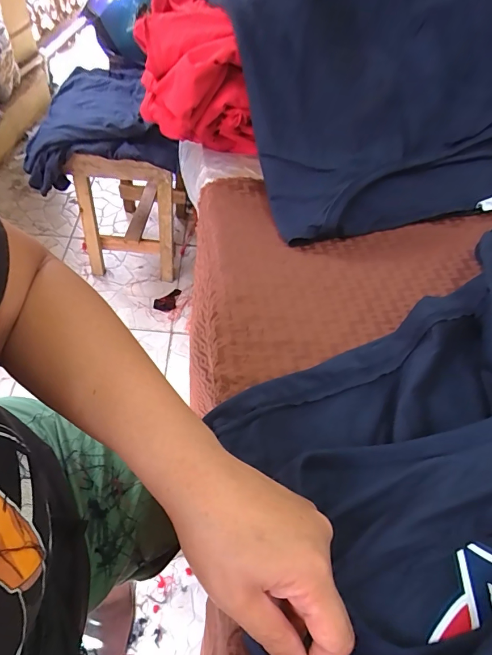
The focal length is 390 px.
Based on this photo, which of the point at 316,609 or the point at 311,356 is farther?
the point at 311,356

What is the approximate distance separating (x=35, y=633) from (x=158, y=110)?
1.895 ft

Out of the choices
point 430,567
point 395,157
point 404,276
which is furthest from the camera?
point 395,157

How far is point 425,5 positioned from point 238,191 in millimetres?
294

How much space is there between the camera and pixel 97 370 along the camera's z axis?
0.219 metres

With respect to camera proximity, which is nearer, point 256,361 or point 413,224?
point 256,361

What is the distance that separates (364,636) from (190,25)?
0.631m

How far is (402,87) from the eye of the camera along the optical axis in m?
0.534

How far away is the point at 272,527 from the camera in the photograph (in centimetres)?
17.5

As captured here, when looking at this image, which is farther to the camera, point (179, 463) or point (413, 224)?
point (413, 224)

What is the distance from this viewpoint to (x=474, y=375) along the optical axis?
36.5 centimetres

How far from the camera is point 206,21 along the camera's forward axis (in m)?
0.529

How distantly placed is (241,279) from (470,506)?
0.268 metres

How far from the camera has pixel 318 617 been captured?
166mm

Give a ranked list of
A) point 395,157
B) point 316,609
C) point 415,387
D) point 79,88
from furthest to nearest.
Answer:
point 79,88, point 395,157, point 415,387, point 316,609

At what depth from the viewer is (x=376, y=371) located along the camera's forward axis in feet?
1.148

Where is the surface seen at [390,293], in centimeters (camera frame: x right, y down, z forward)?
(14.3, -2.5, 43.7)

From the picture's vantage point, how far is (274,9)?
0.570 metres

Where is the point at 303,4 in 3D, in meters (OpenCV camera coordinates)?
(0.062, -0.392, 0.589)

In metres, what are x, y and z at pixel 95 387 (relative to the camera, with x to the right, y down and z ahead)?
(-0.089, 0.038, 0.214)

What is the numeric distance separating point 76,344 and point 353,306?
28.3 centimetres

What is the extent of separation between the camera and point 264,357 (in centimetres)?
35.0

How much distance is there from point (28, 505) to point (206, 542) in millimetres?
122
